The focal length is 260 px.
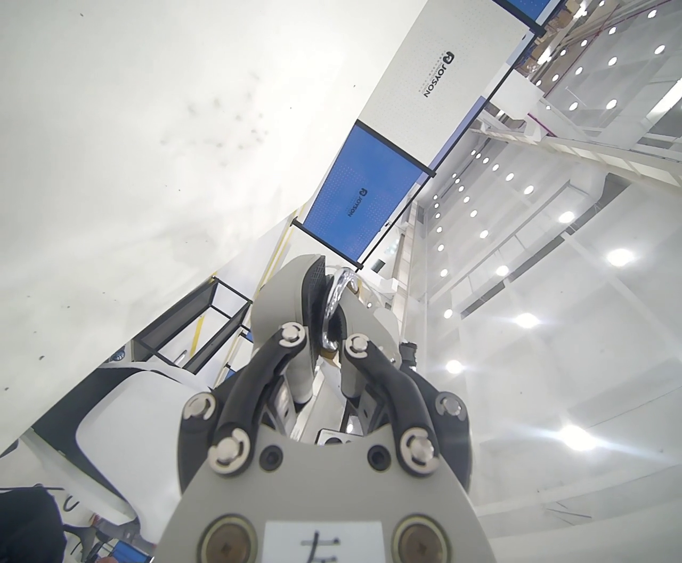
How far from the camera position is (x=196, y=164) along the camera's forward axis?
18.5 cm

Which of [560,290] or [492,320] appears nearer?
[560,290]

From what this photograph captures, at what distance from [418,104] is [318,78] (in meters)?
2.850

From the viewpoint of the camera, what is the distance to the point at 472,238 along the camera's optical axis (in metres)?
11.130

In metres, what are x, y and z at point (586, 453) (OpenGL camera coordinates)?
(5.968, -3.985, -5.344)

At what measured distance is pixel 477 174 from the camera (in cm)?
1221.0

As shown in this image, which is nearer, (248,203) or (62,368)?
(62,368)

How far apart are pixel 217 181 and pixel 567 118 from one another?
13.277m

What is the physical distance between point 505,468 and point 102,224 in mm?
9767

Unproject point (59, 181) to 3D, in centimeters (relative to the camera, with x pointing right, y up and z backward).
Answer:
(-12.2, 4.6, -10.5)

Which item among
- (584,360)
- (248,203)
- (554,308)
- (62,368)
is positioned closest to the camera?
(62,368)

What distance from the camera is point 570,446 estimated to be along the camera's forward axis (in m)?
5.692

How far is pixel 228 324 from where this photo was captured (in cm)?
218.5

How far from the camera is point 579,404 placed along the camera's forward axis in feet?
19.540

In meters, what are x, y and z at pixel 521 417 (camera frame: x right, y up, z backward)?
(5.431, -3.856, -6.967)

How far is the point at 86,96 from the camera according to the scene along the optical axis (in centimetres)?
9.2

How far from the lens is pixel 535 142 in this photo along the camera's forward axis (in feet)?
32.604

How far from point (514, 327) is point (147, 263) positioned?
10493mm

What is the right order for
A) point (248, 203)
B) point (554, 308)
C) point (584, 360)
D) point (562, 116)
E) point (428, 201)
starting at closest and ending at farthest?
point (248, 203) → point (584, 360) → point (554, 308) → point (562, 116) → point (428, 201)

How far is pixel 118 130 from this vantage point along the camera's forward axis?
0.378ft

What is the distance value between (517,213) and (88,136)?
12.824 metres

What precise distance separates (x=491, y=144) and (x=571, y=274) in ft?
25.537

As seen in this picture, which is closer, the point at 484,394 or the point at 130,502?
the point at 130,502
